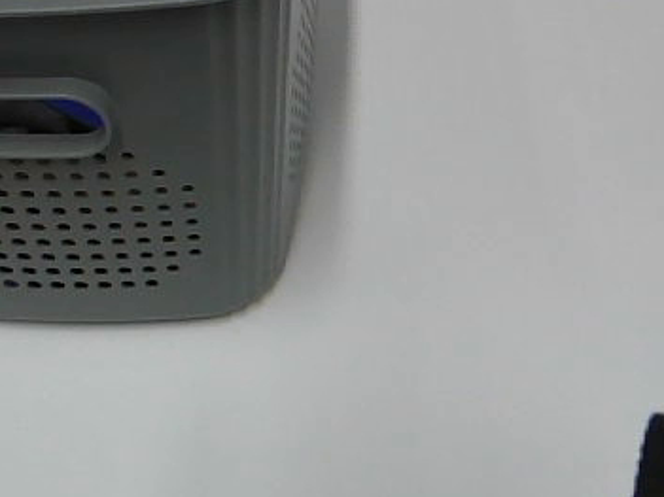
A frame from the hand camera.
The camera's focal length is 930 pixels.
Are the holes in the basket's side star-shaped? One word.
No
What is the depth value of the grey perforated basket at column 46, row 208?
14.1 inches.
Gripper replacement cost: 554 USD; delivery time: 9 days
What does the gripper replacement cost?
554 USD
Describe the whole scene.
A grey plastic basket with a handle opening and rows of small holes stands at the upper left on a plain white surface. Something blue shows through the handle opening. A dark object, likely part of the gripper, pokes in at the lower right edge.
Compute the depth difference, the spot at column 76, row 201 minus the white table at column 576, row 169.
-6.2 inches.
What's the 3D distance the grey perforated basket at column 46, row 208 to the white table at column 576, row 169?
11.3 inches.
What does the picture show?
It shows part of a grey plastic basket on a white surface, with a bit of something black at the lower right edge.
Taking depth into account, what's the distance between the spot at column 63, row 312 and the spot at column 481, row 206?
8.6 inches.
